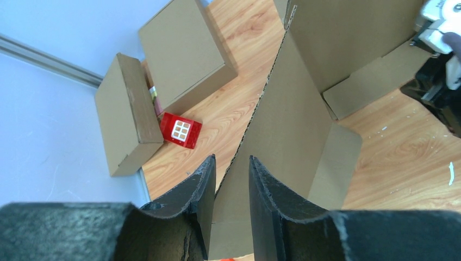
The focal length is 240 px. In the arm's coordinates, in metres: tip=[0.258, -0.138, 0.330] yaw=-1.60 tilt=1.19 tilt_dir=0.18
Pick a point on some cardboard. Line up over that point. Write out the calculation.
Cardboard: pixel (306, 149)
Spot straight below the gripper: (310, 181)
Error right in the image ≈ 0.007 m
Error up in the image ≈ 0.045 m
Image right, in the arm's axes = (cos(yaw), sin(yaw)) = (cos(-1.60), sin(-1.60)) = (-0.029, -1.000)
Image up, in the arm's axes = (-sin(yaw), cos(yaw)) = (1.000, -0.029)
Move = error right × image right + error up × image up = 0.007 × (-0.029, -1.000) + 0.045 × (1.000, -0.029) = (0.045, -0.008) m
New position = tip + move = (0.258, -0.138) + (0.045, -0.008) = (0.303, -0.146) m
Distance to move = √(0.045² + (-0.008)²) = 0.046 m
Lined up to begin with (within 0.02 m)? 0.046 ≥ 0.02, so no
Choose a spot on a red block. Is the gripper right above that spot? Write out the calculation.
Red block: pixel (180, 129)
Spot straight below the gripper: (310, 181)
Error right in the image ≈ -0.283 m
Error up in the image ≈ 0.124 m
Image right, in the arm's axes = (cos(yaw), sin(yaw)) = (cos(-1.60), sin(-1.60)) = (-0.029, -1.000)
Image up, in the arm's axes = (-sin(yaw), cos(yaw)) = (1.000, -0.029)
Move = error right × image right + error up × image up = -0.283 × (-0.029, -1.000) + 0.124 × (1.000, -0.029) = (0.132, 0.279) m
New position = tip + move = (0.258, -0.138) + (0.132, 0.279) = (0.390, 0.141) m
Distance to move = √(0.132² + 0.279²) = 0.309 m
Lined up (within 0.02 m)? 0.309 ≥ 0.02, so no
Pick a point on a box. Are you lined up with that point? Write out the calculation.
Box: pixel (130, 128)
Spot straight below the gripper: (310, 181)
Error right in the image ≈ -0.372 m
Error up in the image ≈ 0.120 m
Image right, in the arm's axes = (cos(yaw), sin(yaw)) = (cos(-1.60), sin(-1.60)) = (-0.029, -1.000)
Image up, in the arm's axes = (-sin(yaw), cos(yaw)) = (1.000, -0.029)
Move = error right × image right + error up × image up = -0.372 × (-0.029, -1.000) + 0.120 × (1.000, -0.029) = (0.131, 0.369) m
New position = tip + move = (0.258, -0.138) + (0.131, 0.369) = (0.389, 0.231) m
Distance to move = √(0.131² + 0.369²) = 0.392 m
Lined up (within 0.02 m)? 0.392 ≥ 0.02, so no
